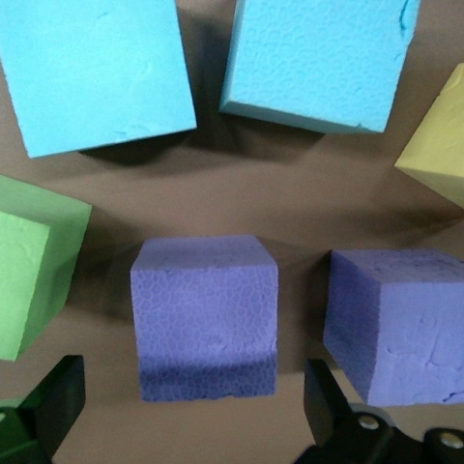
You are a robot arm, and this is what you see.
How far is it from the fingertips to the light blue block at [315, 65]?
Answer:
roughly 0.134 m
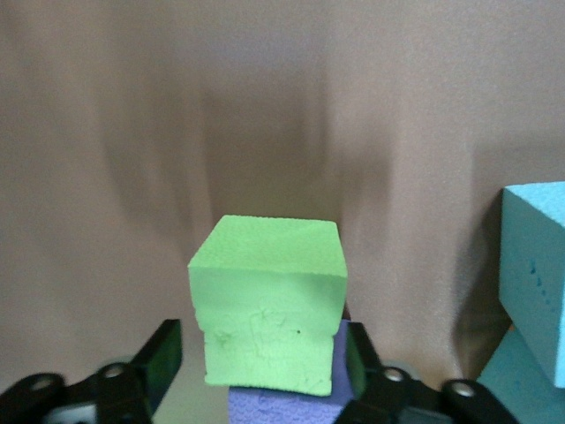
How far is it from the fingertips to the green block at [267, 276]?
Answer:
roughly 0.054 m
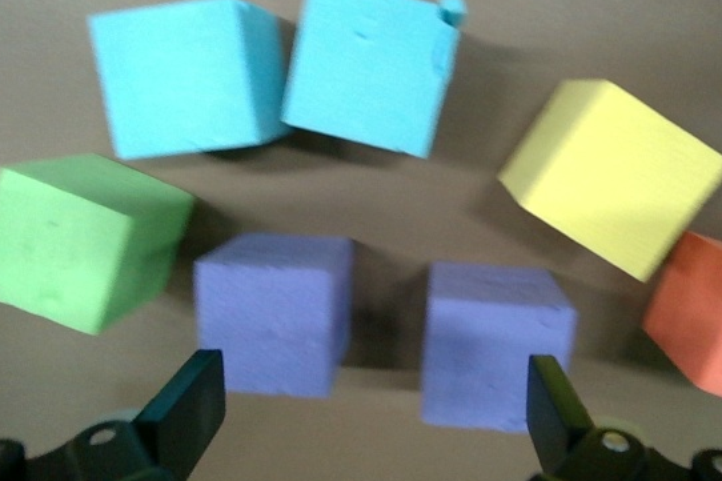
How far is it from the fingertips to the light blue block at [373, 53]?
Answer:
roughly 0.120 m
